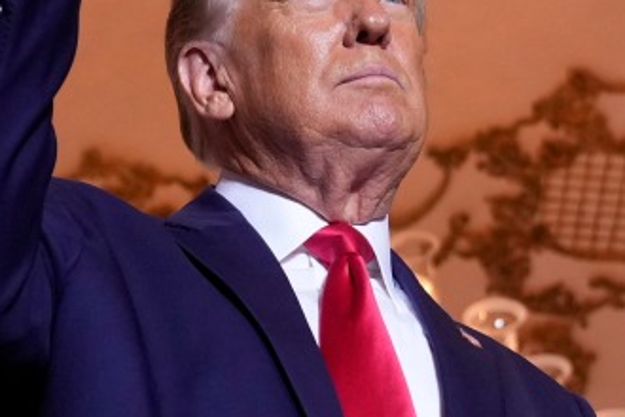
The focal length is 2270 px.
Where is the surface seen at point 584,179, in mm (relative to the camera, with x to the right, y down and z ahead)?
(718, -78, 5981)

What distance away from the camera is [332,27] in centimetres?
199

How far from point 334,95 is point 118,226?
0.92 ft

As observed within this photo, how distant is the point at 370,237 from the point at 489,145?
3.97 m

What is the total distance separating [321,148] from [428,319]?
0.57ft

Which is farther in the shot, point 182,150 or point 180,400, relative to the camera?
point 182,150

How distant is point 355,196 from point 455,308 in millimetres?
4494

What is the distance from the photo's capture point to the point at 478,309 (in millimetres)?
5251

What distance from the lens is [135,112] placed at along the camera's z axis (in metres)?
5.73

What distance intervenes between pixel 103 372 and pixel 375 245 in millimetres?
391

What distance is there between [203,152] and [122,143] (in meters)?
3.77

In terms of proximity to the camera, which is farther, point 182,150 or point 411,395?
point 182,150

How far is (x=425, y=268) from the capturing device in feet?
18.1

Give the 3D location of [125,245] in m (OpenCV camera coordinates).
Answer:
(-0.14, 0.03, 1.74)

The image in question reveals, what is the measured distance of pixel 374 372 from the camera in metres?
1.74

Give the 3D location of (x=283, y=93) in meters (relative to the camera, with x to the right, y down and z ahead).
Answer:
(-0.03, -0.10, 1.97)

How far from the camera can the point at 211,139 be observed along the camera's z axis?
207 centimetres

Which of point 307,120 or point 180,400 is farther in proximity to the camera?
point 307,120

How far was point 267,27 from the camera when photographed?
2012 mm

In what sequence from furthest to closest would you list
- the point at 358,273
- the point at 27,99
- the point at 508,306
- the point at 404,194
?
the point at 404,194
the point at 508,306
the point at 358,273
the point at 27,99

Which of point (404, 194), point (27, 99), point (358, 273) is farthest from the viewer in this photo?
point (404, 194)

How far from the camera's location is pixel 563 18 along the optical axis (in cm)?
546

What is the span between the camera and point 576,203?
6.08 m
